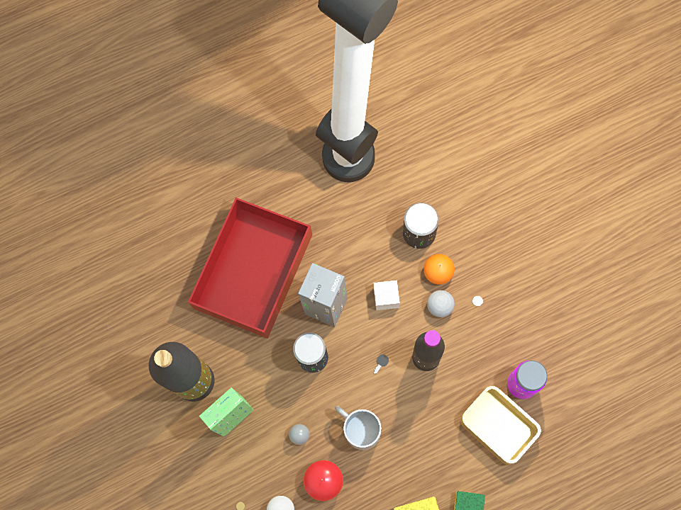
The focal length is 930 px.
quick check: the spot at pixel 328,171 or the bottle seen at 428,350 closer to cam? -> bottle seen at 428,350
quick check: the ball seen at 440,303 or the spot at pixel 352,69 closer to cam? -> spot at pixel 352,69
Give me the depth of the can seen at 311,352. (Unit: feet) Number only. -> 6.2
